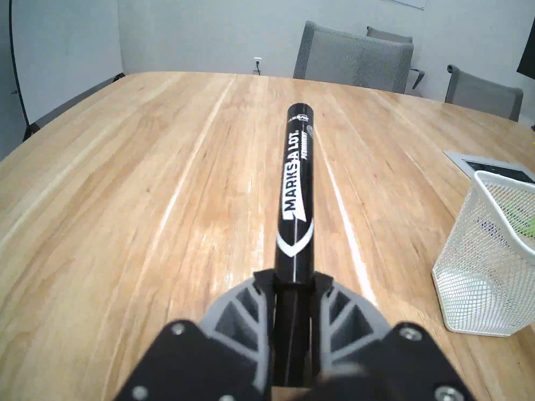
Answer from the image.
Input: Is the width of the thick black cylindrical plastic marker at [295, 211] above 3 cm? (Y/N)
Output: N
